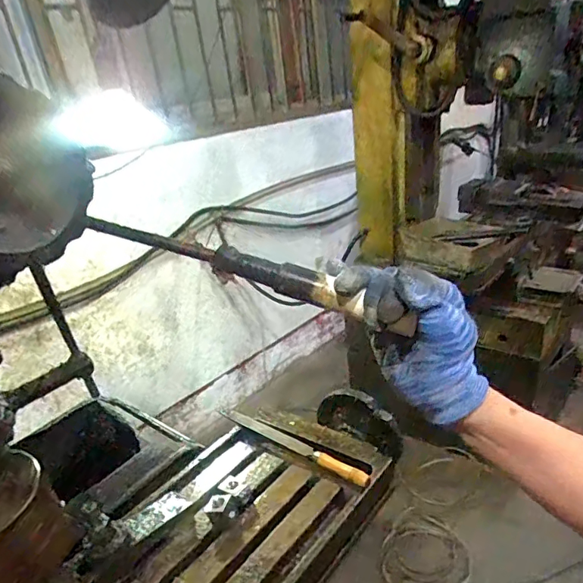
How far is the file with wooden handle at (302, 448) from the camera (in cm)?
69.0
